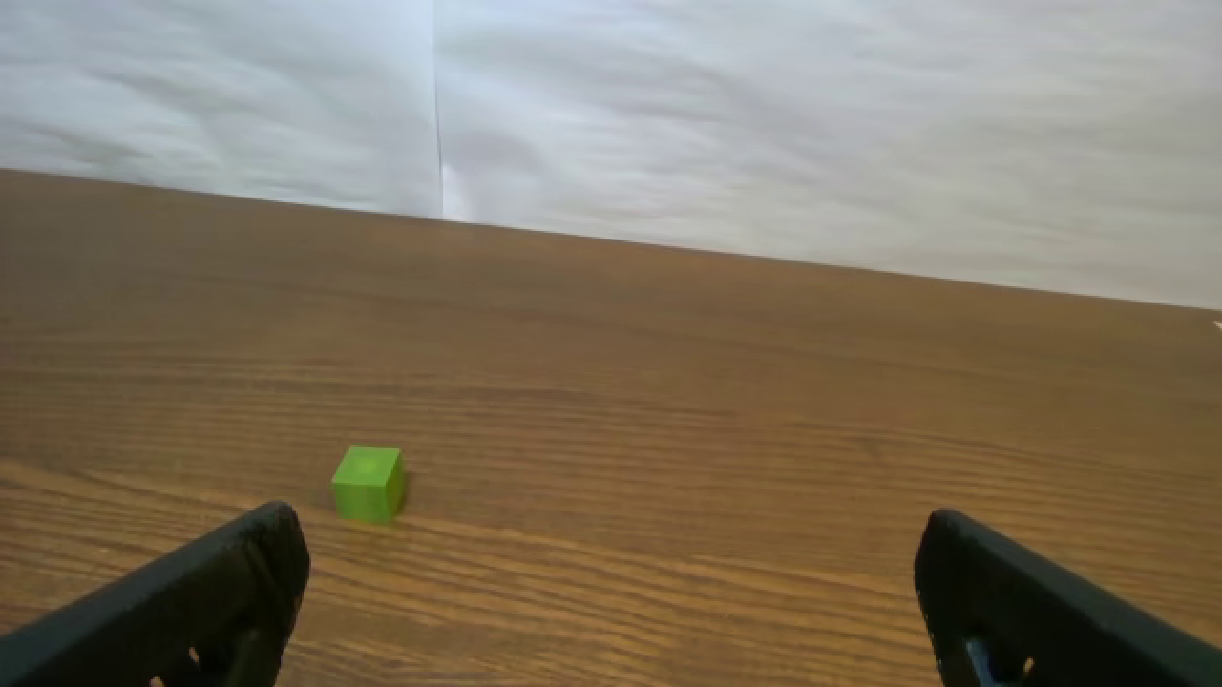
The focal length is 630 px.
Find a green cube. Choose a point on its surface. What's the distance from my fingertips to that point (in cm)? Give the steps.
Where the fingertips would meet: at (610, 542), depth ≈ 9.9 cm
Green cube: at (367, 483), depth ≈ 30.6 cm
Ahead = object depth - fingertip depth = 30.6 - 9.9 = 20.7 cm
Right of the fingertips ≈ -11.8 cm
Down from the fingertips ≈ 3.5 cm
Distance = √(ahead² + right² + down²) = √(20.7² + (-11.8)² + 3.5²) = 24.1 cm
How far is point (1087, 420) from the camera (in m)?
0.44
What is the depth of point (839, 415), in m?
0.42
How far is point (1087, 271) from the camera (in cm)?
59.8
